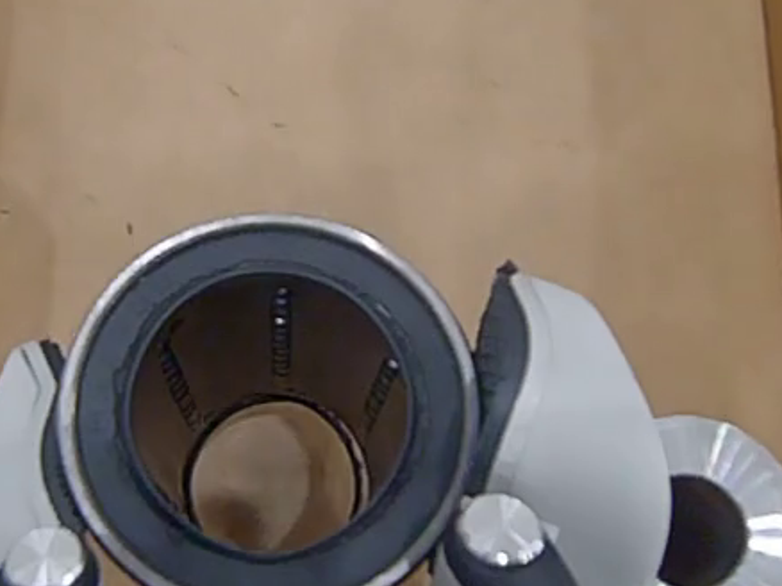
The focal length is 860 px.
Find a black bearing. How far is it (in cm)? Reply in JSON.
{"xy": [115, 435], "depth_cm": 10.4}
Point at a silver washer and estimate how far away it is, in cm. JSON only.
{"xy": [759, 531], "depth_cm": 13.4}
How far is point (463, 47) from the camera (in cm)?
20.5
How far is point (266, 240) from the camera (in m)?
0.110
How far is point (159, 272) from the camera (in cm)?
10.9
